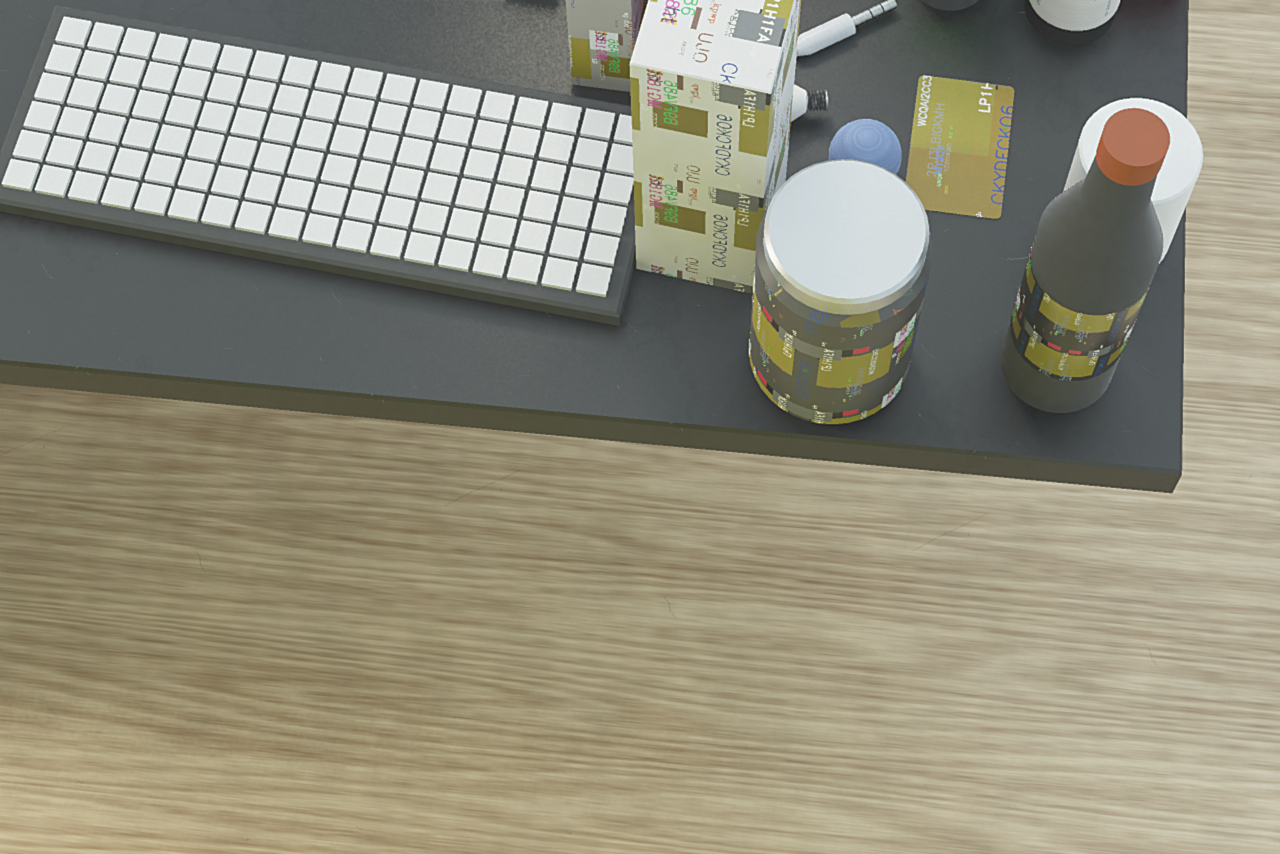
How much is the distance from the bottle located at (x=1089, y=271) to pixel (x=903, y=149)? 0.23 metres
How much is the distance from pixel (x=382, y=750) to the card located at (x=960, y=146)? 0.82 metres
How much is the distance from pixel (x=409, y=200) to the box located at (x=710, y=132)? 0.22 metres
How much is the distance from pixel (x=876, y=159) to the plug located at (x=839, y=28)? 0.10 metres
